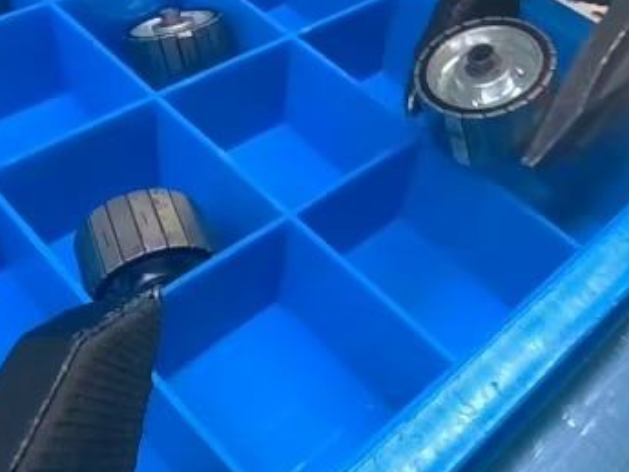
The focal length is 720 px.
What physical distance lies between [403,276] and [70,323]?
0.149 m

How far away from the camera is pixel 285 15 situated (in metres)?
0.301

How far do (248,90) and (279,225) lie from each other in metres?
0.067

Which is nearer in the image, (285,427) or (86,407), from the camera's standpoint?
(86,407)

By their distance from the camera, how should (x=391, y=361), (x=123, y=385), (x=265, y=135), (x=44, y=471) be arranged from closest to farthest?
1. (x=44, y=471)
2. (x=123, y=385)
3. (x=391, y=361)
4. (x=265, y=135)

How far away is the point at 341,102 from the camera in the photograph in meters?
0.237

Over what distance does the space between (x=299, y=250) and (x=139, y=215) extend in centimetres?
4.4

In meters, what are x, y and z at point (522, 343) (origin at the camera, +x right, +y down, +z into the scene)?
(0.043, 0.022, 0.148)

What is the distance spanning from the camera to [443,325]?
214 mm

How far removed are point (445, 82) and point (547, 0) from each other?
0.191ft

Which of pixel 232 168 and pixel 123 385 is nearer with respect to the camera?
pixel 123 385

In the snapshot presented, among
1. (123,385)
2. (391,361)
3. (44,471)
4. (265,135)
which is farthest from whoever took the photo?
(265,135)

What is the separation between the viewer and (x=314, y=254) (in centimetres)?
19.1

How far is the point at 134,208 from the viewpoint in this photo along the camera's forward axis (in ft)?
0.643

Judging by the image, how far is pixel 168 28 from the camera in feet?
0.833

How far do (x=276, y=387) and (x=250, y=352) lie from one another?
0.013 m

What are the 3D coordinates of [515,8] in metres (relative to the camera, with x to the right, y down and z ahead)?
(0.065, -0.074, 0.232)

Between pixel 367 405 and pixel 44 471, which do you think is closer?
pixel 44 471

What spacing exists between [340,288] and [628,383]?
9.4cm

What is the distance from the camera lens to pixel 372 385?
0.646ft

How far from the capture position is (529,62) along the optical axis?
189 mm

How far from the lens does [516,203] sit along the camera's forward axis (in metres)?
0.202

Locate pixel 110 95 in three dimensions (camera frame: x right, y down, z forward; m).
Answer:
(-0.067, -0.046, 0.237)
